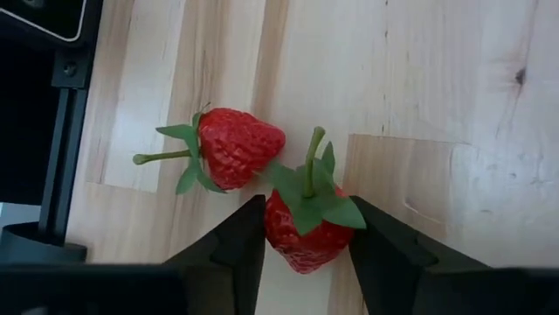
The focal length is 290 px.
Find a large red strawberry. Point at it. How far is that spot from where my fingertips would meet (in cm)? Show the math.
Where the fingertips would meet: at (307, 207), depth ≈ 10.9 cm
Large red strawberry: at (241, 143), depth ≈ 9.4 cm
Forward = object depth - fingertip depth = 9.4 - 10.9 = -1.5 cm
Right of the fingertips ≈ -2.3 cm
Down from the fingertips ≈ -2.4 cm
Straight-line distance = √(forward² + right² + down²) = √((-1.5)² + (-2.3)² + (-2.4)²) = 3.6 cm
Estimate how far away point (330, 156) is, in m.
0.10
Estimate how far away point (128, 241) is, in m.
0.14
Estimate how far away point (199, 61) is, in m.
0.13
